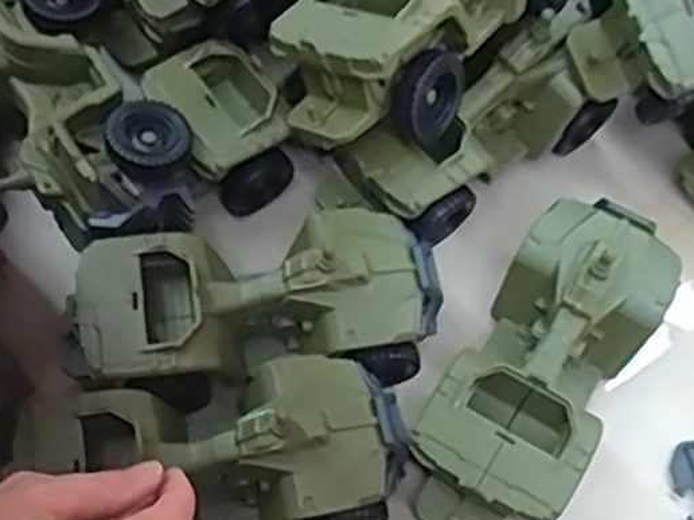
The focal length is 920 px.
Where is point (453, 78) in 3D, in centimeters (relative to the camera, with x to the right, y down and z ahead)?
(5.2, -8.8, 48.1)

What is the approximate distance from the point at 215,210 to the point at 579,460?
27.0cm

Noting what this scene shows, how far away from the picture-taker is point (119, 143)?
0.475m

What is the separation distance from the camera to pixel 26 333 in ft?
1.656

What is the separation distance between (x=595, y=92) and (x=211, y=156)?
0.209 meters

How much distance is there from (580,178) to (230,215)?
0.714 ft

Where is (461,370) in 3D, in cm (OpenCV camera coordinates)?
(5.5, 5.5, 44.8)

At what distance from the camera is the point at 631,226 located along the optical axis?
1.633 feet

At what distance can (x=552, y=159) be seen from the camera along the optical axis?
0.595 m

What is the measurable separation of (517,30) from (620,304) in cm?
16.8

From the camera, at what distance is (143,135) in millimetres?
487

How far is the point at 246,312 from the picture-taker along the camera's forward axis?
471 millimetres

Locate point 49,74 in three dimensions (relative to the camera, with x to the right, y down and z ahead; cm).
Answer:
(-16.7, -10.1, 51.9)

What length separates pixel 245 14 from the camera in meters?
0.533

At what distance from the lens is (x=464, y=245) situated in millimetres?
562

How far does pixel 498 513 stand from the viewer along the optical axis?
447mm

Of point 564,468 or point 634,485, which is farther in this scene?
point 634,485

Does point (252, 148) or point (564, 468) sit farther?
point (252, 148)

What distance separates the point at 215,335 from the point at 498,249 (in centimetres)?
19.0

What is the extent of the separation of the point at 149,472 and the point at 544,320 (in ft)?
0.765
